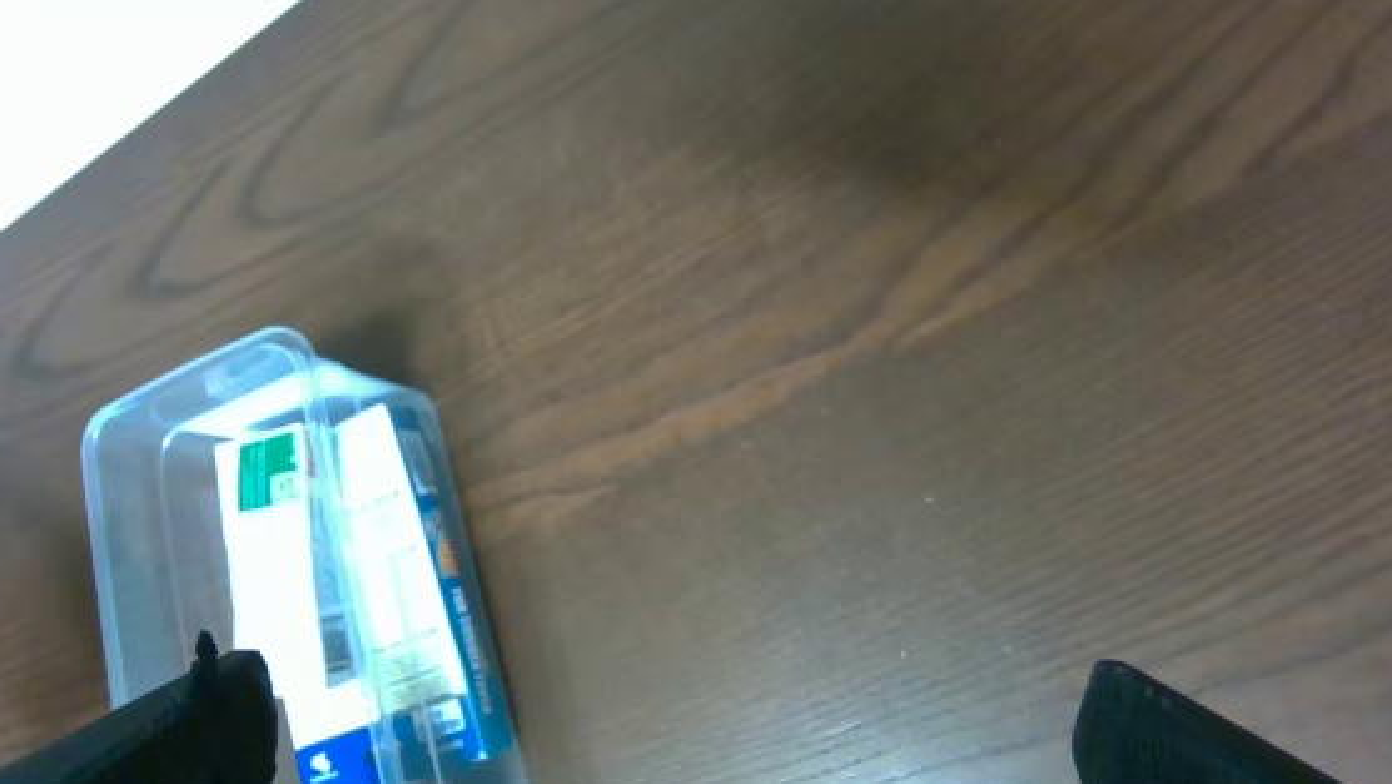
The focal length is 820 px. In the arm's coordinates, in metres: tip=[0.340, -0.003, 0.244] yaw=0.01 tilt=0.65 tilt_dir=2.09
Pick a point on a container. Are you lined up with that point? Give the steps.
Container: pixel (271, 492)
Where the gripper would land, going straight down: (892, 585)
Error right in the picture ~ -0.269 m
Error up in the picture ~ 0.039 m
Picture right, in the arm's axes = (cos(yaw), sin(yaw)) = (cos(0.01), sin(0.01)) = (1.000, 0.010)
Picture up, in the arm's axes = (-sin(yaw), cos(yaw)) = (-0.010, 1.000)
Move = error right * picture right + error up * picture up = -0.269 * (1.000, 0.010) + 0.039 * (-0.010, 1.000) = (-0.269, 0.036) m
Goal = tip + move = (0.340, -0.003) + (-0.269, 0.036) = (0.071, 0.033) m
Length of the move = sqrt((-0.269)**2 + 0.036**2) = 0.271 m
Lined up (within 0.02 m)? 0.271 >= 0.02, so no
